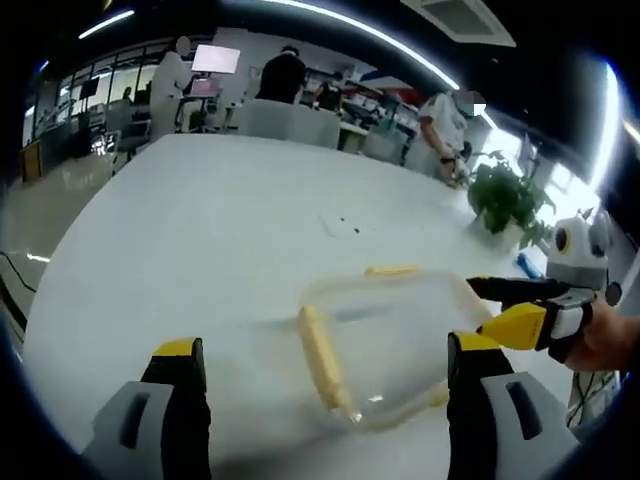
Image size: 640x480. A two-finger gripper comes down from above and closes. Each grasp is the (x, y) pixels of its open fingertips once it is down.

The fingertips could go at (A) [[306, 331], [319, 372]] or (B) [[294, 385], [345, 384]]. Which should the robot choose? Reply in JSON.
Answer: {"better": "B", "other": "too_narrow"}

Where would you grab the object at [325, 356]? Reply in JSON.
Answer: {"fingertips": [[293, 362], [337, 357]]}

